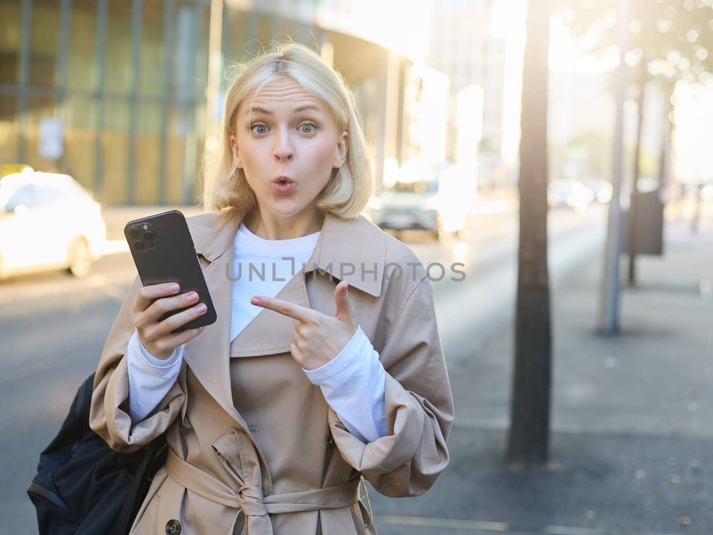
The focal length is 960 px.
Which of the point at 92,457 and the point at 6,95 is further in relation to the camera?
the point at 6,95

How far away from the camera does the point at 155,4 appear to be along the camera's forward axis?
35.6m

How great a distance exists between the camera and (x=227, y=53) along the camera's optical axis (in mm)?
38077

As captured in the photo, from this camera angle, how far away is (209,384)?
2116 mm

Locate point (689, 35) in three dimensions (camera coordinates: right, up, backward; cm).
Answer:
(511, 356, -1485)

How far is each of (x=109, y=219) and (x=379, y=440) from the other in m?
29.2

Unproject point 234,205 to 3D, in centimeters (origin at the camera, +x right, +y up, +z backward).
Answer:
(-31, 16, -243)

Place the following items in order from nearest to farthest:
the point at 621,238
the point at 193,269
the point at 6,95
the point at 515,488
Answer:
the point at 193,269
the point at 515,488
the point at 621,238
the point at 6,95

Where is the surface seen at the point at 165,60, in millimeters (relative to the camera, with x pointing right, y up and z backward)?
(-7142, 7725, -35892)

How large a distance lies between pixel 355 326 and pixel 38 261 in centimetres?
1364

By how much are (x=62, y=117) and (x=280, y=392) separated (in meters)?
33.5

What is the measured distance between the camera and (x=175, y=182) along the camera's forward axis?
36481 millimetres

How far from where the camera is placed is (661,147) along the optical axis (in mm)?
23575

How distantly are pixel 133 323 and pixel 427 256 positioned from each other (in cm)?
1801

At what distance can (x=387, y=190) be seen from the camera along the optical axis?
25.8m

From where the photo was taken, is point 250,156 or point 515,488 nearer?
point 250,156

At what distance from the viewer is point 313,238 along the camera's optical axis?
233cm

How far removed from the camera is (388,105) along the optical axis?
170 feet

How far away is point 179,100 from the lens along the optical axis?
36083 mm

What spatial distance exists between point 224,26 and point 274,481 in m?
37.1

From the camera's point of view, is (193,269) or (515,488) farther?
(515,488)

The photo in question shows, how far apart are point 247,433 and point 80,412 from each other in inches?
21.6

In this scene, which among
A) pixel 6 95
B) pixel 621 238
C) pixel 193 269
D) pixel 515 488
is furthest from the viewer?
pixel 6 95
